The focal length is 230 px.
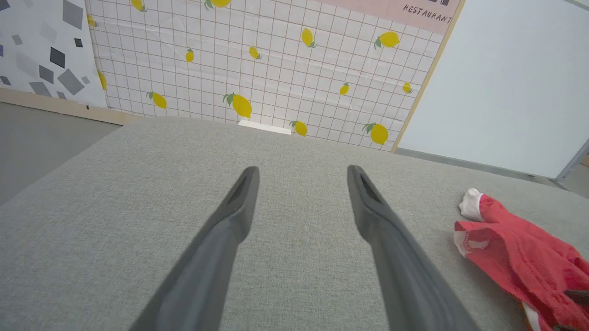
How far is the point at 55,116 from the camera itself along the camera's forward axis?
3.285 feet

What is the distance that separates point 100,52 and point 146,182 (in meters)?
0.92

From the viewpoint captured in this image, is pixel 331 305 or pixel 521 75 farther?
pixel 521 75

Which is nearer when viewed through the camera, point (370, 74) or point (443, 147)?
point (370, 74)

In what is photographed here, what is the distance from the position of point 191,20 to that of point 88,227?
80.7 cm

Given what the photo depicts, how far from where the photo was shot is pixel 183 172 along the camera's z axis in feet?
0.99

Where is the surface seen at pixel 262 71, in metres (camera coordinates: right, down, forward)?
(-0.117, -0.331, 0.868)

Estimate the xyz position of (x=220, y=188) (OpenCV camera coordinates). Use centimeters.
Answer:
(-9.1, 4.0, 28.3)

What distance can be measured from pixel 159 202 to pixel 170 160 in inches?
3.42

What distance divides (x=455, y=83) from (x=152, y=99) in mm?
1352

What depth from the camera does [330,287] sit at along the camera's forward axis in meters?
0.20

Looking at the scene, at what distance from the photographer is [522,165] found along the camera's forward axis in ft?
4.03

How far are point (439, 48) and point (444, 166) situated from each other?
56.8 centimetres

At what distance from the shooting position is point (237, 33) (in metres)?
0.80

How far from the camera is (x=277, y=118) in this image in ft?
3.19

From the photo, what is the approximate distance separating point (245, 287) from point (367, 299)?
0.11m

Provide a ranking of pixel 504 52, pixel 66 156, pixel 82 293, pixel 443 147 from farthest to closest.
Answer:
pixel 443 147
pixel 504 52
pixel 66 156
pixel 82 293

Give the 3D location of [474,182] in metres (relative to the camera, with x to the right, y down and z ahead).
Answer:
(0.349, 0.050, 0.425)

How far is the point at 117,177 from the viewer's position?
0.28 m

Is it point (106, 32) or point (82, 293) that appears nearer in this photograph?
point (82, 293)

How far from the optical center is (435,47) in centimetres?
80.1

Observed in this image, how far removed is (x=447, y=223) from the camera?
0.984ft

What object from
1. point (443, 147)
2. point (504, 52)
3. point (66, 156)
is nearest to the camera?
point (66, 156)
